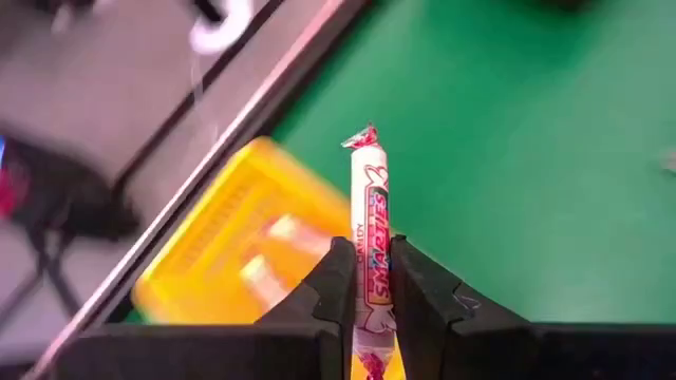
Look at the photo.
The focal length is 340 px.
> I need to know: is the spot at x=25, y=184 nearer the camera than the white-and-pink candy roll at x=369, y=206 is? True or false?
False
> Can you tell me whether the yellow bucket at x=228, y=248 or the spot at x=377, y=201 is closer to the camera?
The spot at x=377, y=201
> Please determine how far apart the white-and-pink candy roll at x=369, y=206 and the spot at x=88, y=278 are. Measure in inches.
61.4 inches
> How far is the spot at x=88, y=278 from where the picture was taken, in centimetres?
128.6 centimetres
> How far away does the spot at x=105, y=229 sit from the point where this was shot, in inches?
48.2 inches
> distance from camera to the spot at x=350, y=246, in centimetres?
9.8 centimetres
